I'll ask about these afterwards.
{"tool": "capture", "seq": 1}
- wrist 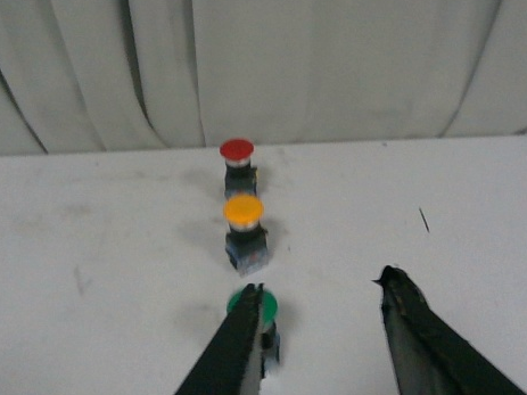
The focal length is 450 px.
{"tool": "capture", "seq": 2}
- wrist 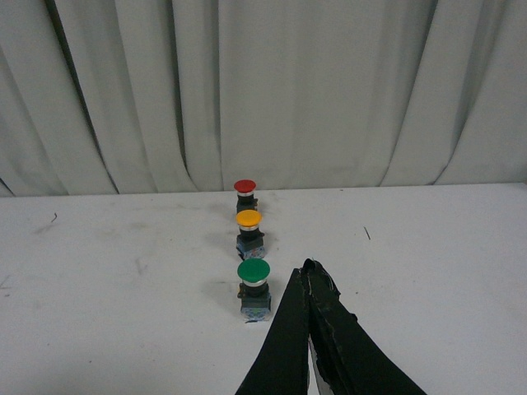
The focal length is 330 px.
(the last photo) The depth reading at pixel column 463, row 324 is thirty-nine centimetres.
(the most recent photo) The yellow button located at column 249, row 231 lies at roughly forty-seven centimetres from the camera.
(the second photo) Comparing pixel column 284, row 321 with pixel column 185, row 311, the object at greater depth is pixel column 185, row 311.
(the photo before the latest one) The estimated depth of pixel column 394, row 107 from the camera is fifty-eight centimetres.
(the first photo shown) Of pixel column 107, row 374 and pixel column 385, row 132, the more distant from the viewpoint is pixel column 385, row 132.
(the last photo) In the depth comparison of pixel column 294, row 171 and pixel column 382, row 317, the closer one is pixel column 382, row 317.
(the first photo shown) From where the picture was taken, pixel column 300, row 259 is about forty-seven centimetres away.
